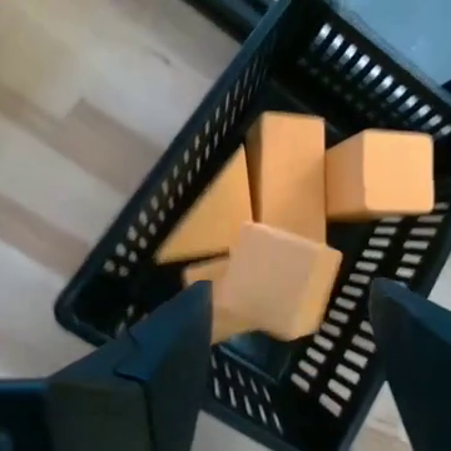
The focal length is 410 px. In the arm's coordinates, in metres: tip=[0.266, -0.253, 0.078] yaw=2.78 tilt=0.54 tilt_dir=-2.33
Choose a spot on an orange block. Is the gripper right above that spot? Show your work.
Orange block: pixel (274, 282)
Where the gripper would land: (272, 293)
Offset right in the picture ≈ 0.001 m
Offset up in the picture ≈ 0.003 m
Picture right, in the arm's axes = (cos(yaw), sin(yaw)) = (cos(2.78), sin(2.78)) = (-0.935, 0.354)
Picture up, in the arm's axes = (-sin(yaw), cos(yaw)) = (-0.354, -0.935)
Move = offset right · picture right + offset up · picture up = 0.001 · (-0.935, 0.354) + 0.003 · (-0.354, -0.935) = (-0.002, -0.002) m
New position = tip + move = (0.266, -0.253) + (-0.002, -0.002) = (0.264, -0.255) m
Distance to move = √((-0.002)² + (-0.002)²) = 0.003 m
Lined up (within 0.02 m)? 0.003 < 0.02, so yes
